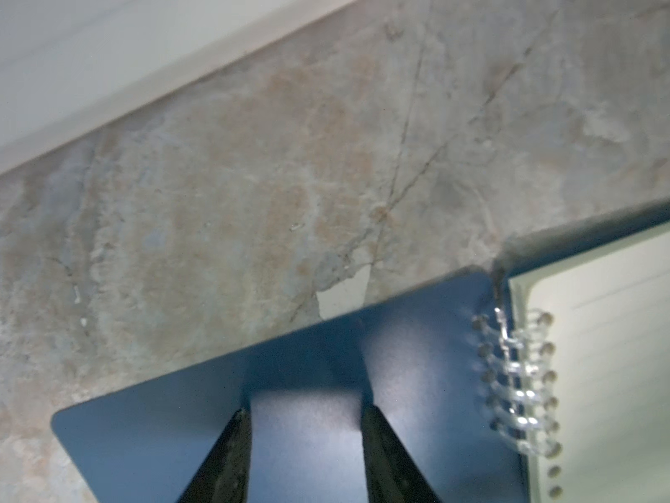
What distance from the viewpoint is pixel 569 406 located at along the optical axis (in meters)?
0.11

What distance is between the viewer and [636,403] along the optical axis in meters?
0.11

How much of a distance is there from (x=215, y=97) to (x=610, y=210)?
118 millimetres

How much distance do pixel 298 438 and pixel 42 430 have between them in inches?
3.58

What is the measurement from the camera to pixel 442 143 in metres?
0.08

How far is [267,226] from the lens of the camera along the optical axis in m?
0.08

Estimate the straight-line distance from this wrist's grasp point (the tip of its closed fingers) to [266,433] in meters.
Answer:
0.02

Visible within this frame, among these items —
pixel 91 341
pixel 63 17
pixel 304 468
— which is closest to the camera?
pixel 63 17

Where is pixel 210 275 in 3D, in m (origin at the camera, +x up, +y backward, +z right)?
(-0.007, -0.082, -0.038)

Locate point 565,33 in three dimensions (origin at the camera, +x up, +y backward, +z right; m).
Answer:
(0.052, -0.079, 0.058)

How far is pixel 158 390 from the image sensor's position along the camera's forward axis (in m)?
0.09

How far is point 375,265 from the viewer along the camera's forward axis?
8.8 centimetres

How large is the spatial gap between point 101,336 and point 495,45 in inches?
5.42

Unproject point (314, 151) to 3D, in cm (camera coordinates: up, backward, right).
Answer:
(2.6, -7.8, -0.6)

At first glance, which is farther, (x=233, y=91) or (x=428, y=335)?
(x=428, y=335)

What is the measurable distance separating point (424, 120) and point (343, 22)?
0.03 meters

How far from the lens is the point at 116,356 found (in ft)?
0.28

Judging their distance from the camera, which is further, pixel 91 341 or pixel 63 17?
pixel 91 341

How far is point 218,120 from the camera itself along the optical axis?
72mm

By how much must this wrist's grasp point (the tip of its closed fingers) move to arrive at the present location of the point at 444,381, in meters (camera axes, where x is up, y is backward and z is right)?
(0.010, -0.007, 0.047)

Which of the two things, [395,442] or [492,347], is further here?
[492,347]

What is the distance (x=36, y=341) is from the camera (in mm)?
80

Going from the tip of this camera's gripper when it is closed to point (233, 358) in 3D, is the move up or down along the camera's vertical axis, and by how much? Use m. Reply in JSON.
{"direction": "up", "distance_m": 0.019}

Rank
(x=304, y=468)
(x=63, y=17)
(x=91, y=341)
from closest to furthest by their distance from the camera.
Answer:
(x=63, y=17)
(x=91, y=341)
(x=304, y=468)

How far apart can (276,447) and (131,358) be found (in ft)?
0.19

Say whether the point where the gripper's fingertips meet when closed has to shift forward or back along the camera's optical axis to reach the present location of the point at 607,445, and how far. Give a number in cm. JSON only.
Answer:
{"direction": "forward", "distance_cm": 2.3}

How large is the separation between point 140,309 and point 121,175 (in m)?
0.04
